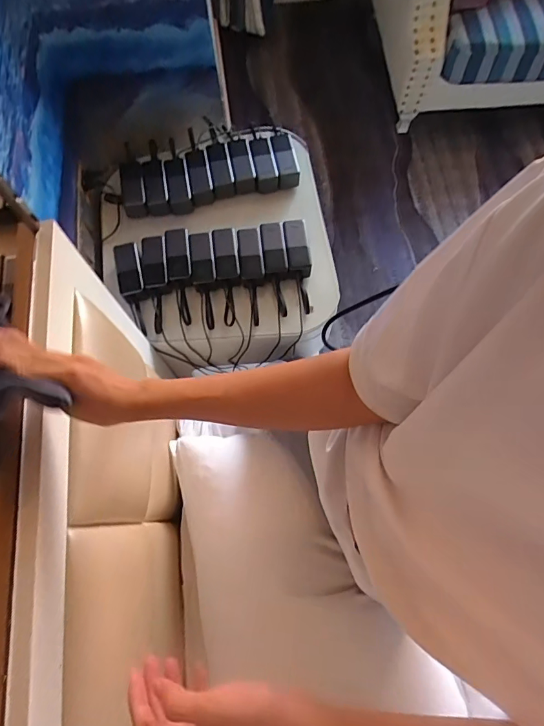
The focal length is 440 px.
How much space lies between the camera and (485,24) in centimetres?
131.0

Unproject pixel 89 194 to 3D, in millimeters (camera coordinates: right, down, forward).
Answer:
(-426, -392, 1036)

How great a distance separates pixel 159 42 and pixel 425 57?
2.984 feet

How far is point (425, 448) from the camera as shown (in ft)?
1.04

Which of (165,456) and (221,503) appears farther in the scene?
(165,456)

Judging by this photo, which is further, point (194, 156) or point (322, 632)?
point (194, 156)

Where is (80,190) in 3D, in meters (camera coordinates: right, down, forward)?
(-0.435, -0.392, 1.008)

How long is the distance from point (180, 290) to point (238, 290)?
0.419ft

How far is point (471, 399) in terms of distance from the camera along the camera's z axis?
0.27m

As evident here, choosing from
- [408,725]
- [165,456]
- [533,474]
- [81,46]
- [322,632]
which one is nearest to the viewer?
[533,474]

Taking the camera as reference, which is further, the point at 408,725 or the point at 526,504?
the point at 408,725

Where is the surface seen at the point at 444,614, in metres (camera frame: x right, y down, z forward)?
(0.132, 0.193, 0.343)

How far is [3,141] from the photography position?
724mm

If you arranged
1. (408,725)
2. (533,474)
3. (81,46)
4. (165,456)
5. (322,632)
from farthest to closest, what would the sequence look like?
(81,46)
(165,456)
(322,632)
(408,725)
(533,474)

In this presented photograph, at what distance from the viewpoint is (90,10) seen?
89.6cm

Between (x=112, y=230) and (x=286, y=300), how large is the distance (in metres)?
0.46

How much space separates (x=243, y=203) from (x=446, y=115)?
956 mm

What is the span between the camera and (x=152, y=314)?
3.163ft

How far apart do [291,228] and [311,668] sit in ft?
2.65

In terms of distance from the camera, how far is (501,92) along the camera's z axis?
4.753 ft

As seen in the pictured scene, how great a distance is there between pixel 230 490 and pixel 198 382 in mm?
321

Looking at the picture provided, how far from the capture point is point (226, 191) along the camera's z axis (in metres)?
1.06

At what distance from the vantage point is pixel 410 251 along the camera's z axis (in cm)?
157.8
